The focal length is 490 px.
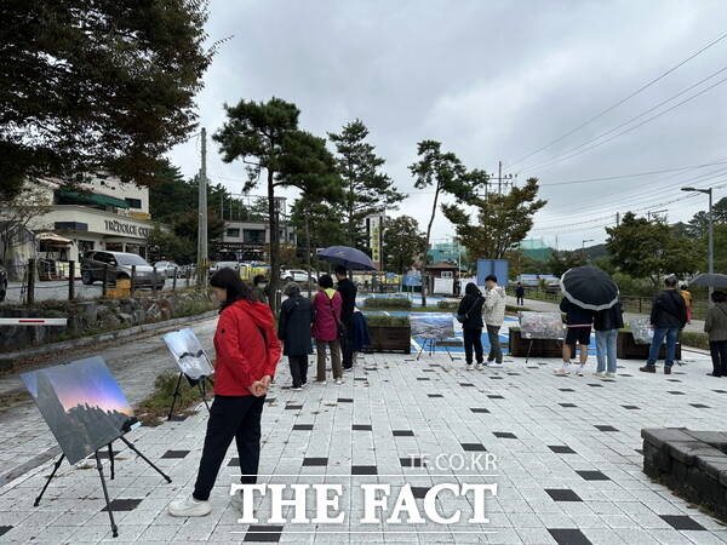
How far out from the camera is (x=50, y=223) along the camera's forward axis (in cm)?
3266

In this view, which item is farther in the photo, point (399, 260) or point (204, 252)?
point (399, 260)

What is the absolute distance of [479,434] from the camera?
507cm

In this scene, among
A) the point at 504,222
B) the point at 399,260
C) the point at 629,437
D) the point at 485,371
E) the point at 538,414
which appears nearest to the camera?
the point at 629,437

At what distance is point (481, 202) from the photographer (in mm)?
25844

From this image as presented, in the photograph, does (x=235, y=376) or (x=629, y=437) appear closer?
(x=235, y=376)

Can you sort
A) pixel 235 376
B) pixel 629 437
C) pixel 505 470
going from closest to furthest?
pixel 235 376, pixel 505 470, pixel 629 437

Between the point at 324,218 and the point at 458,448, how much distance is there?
2576 cm

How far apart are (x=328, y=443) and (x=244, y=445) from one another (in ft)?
5.11

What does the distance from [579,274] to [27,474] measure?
793 centimetres

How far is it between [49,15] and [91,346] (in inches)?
279

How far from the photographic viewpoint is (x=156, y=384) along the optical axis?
265 inches

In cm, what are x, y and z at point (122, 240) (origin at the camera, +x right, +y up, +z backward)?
(-1960, 262, -3991)

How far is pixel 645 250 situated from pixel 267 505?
29074mm

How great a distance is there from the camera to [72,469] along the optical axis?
410 cm

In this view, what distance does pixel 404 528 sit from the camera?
3.10m

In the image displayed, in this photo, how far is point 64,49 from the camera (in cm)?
674

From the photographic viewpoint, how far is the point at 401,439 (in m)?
4.88

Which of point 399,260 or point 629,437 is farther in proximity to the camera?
point 399,260

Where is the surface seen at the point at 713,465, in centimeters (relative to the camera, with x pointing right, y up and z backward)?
(230, -127, -323)

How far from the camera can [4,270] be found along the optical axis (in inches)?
509

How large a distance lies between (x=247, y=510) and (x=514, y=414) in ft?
12.1

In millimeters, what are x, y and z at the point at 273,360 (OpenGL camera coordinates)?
(-605, -589, -3283)
